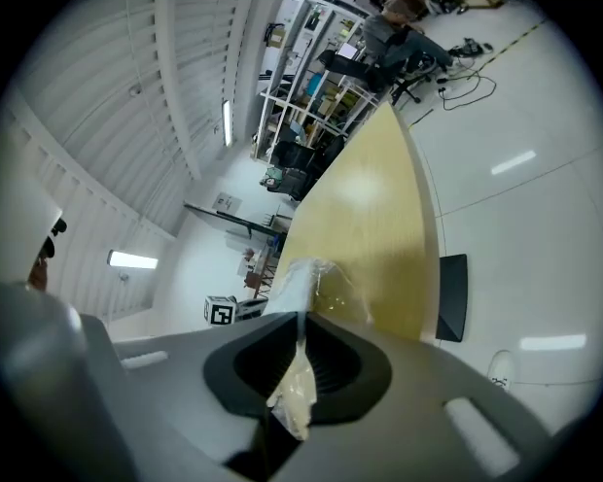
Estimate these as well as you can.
Question: How far away does the spot at (235, 263) sit from the point where this was shot? [m] Reply in plain English.
Answer: That's 3.12 m.

Question: How far away does the spot at (207, 265) sit from the point where this was shot? [m] Reply in plain English.
Answer: That's 2.90 m.

Question: How far away does the spot at (236, 319) sit from the point where this was shot? [m] Reply in plain English.
Answer: That's 0.33 m.

Question: How far away does the spot at (344, 123) sit from the point where this was shot? [m] Reply in plain English.
Answer: That's 2.39 m.

Question: How far away does the spot at (247, 165) sit from the point where this was shot? [m] Reply in plain English.
Answer: That's 3.63 m.

